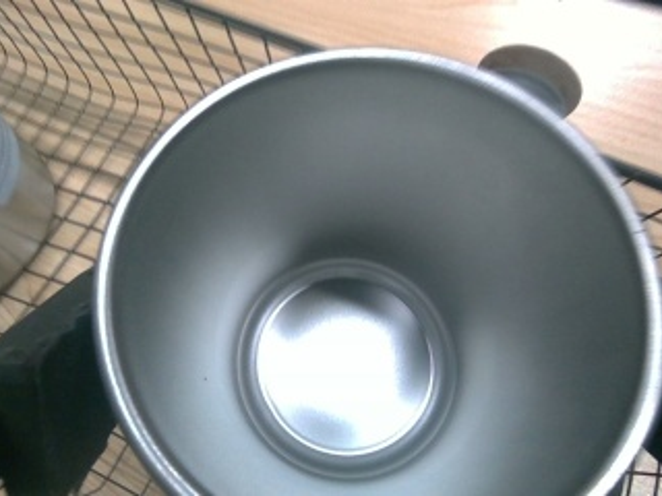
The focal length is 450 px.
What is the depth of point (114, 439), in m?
0.156
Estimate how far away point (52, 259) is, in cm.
18.4
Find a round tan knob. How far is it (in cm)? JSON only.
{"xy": [532, 71], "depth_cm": 22.2}
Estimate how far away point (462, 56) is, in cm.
22.5
